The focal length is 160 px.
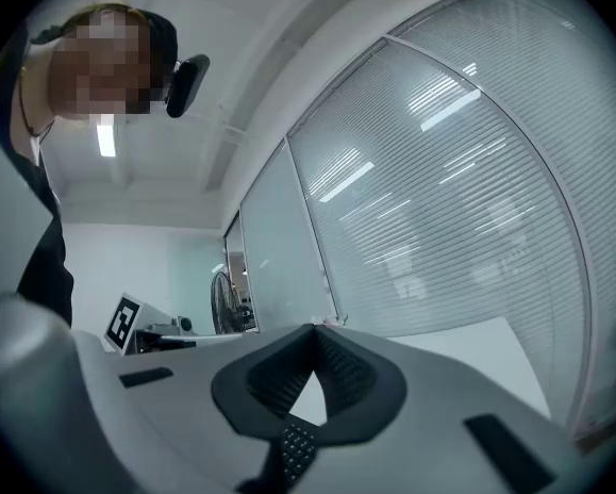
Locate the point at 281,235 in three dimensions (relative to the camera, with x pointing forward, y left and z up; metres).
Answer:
(1.216, 0.202, 0.085)

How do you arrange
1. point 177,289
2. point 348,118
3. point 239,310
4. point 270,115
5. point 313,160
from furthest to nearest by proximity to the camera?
1. point 177,289
2. point 270,115
3. point 239,310
4. point 313,160
5. point 348,118

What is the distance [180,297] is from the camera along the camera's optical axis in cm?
185.8

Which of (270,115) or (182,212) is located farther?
(182,212)

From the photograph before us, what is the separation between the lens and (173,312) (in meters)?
1.741

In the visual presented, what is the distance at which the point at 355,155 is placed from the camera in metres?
0.762

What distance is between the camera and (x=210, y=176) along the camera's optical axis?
2.476 meters

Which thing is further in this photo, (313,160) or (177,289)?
(177,289)

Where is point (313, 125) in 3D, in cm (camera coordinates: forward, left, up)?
(102.1, -3.3, 89.5)

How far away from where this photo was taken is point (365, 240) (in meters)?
0.721

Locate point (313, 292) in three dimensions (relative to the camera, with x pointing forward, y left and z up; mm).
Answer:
(948, -31, -272)

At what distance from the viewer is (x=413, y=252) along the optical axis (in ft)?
1.844

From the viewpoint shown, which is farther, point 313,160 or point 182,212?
point 182,212

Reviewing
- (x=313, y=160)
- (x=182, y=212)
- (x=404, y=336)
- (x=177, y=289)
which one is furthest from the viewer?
(x=182, y=212)

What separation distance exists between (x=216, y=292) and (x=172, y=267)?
1.309 metres

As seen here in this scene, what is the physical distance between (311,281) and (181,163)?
2.853 meters

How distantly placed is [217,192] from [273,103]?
81.27 inches

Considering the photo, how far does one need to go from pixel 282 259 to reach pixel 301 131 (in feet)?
3.346

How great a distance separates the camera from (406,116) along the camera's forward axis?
0.543 metres

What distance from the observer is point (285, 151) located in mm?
1235

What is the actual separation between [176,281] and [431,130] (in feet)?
9.585

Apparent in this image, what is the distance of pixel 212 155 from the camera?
2090 mm

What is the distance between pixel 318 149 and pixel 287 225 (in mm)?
564
